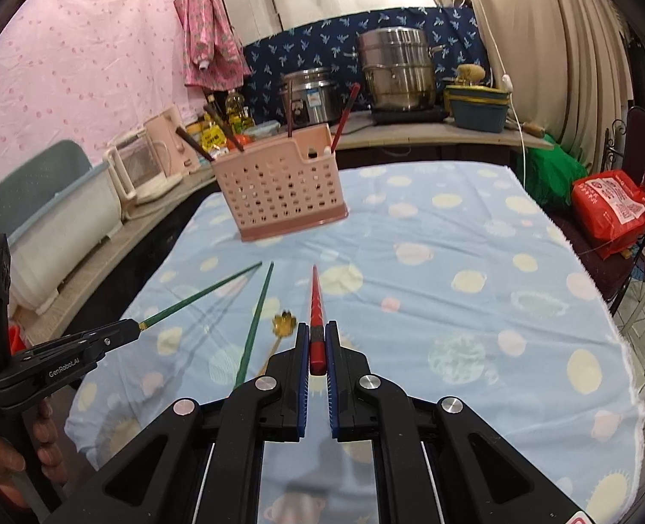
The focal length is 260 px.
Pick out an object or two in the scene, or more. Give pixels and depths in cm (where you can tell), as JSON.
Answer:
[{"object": "red chopstick", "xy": [315, 304]}, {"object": "holder", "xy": [278, 189], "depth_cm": 38.7}, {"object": "red bag", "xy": [611, 206]}]

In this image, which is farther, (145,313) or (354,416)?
(145,313)

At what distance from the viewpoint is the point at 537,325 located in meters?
0.19

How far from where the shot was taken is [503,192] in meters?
0.39

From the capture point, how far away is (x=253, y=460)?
0.04 m

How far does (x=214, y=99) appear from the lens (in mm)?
1013

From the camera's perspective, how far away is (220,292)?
1.118 feet

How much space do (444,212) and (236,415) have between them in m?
0.39

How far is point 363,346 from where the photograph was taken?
22.9 centimetres

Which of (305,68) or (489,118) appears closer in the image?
(489,118)

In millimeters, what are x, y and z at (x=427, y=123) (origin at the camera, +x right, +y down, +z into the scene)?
(368, -485, 787)

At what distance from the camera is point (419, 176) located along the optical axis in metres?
0.49

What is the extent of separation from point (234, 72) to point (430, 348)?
140.2 cm

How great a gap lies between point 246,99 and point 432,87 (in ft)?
3.19

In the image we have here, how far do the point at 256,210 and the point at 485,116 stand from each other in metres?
0.73

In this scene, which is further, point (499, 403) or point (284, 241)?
point (284, 241)

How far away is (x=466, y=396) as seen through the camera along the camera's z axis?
0.17 meters

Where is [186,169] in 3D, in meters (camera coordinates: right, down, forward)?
(-0.449, -0.310, 0.758)
